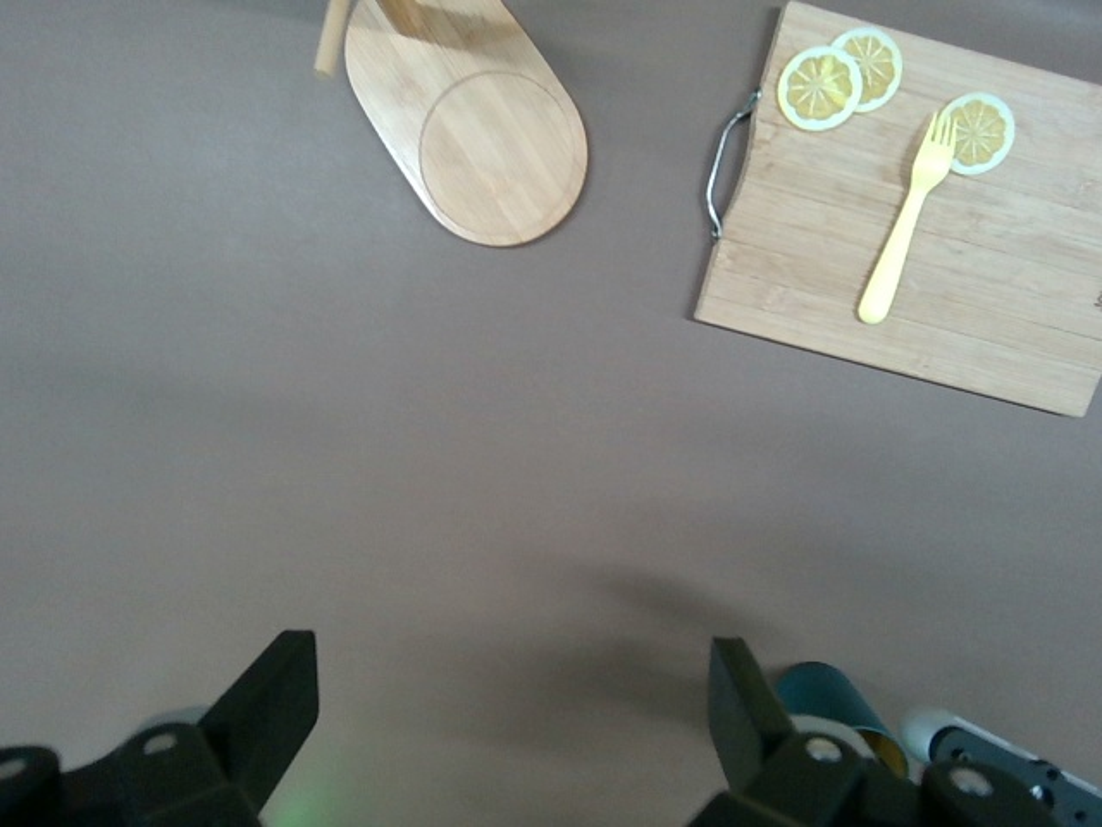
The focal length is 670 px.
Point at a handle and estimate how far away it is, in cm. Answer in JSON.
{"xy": [879, 297], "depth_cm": 51.9}
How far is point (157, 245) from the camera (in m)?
0.536
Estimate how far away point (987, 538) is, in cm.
57.3
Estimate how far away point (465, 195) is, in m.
0.519
